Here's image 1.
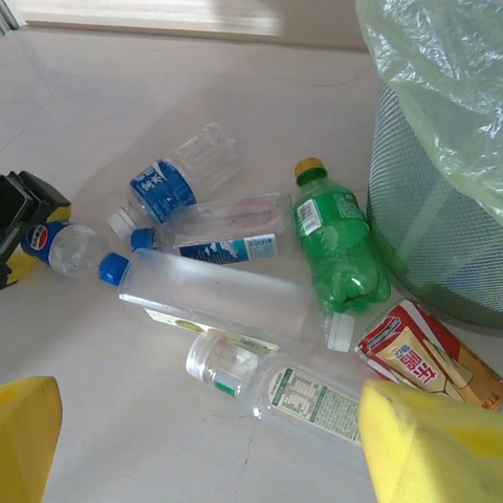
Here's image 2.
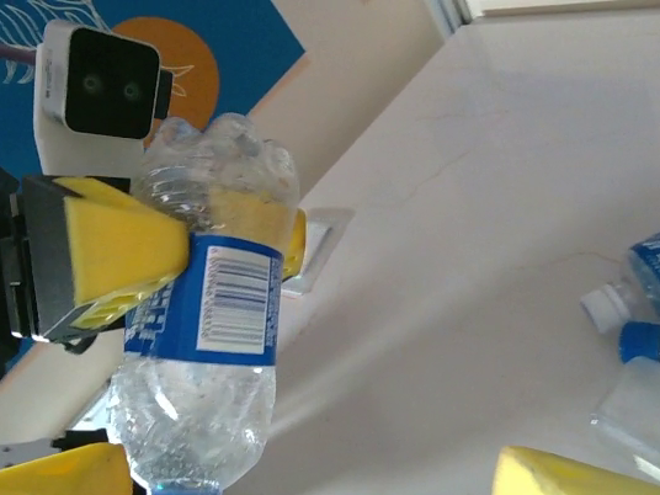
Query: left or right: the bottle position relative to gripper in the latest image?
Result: Left
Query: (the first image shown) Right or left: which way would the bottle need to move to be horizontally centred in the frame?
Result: Left
